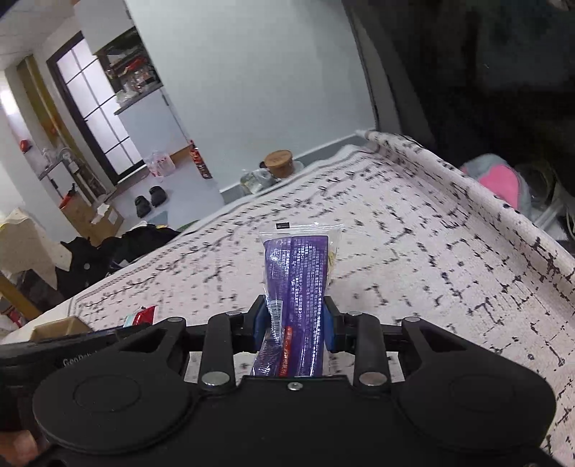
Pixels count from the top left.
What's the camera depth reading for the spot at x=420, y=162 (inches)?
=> ~10.8 inches.
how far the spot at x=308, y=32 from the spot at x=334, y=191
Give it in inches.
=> ~42.4 inches.
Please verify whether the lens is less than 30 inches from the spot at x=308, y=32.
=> No.
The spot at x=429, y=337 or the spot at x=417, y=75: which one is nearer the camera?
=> The spot at x=429, y=337.
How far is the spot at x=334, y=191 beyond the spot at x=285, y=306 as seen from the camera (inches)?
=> ~8.6 inches.
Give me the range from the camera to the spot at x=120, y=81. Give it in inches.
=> ~78.1 inches.
